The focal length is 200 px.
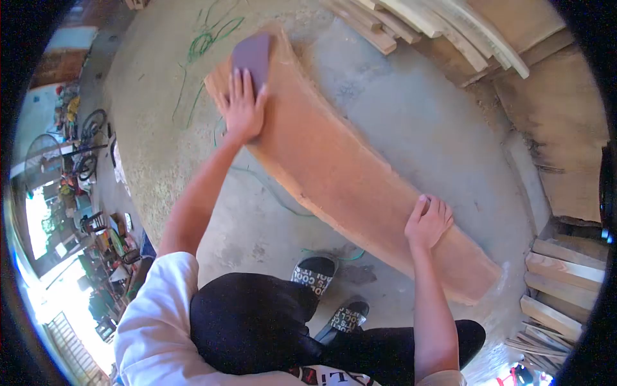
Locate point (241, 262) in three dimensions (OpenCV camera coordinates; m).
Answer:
(-0.248, 0.243, 0.616)

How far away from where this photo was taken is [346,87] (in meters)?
0.429

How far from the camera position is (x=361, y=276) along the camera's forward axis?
22.26 inches

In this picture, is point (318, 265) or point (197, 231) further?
point (318, 265)

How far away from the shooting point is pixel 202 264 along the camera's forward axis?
2.211ft

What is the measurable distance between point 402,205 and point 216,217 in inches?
22.16

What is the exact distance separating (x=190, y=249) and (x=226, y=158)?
18.4cm

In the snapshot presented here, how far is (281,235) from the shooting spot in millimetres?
559

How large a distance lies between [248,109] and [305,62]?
20.5cm

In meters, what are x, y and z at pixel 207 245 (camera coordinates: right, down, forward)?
(-0.397, 0.201, 0.642)

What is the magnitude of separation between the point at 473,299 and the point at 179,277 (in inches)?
30.93

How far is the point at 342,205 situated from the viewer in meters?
0.428

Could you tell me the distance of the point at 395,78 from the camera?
0.398 metres

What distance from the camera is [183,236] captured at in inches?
11.06

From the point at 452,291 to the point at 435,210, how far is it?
11.94 inches

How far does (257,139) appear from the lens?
43.4 cm

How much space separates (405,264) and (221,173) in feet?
1.577

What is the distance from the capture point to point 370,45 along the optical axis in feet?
1.269

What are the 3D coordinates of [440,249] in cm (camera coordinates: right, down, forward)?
(31.9, 14.6, 40.9)
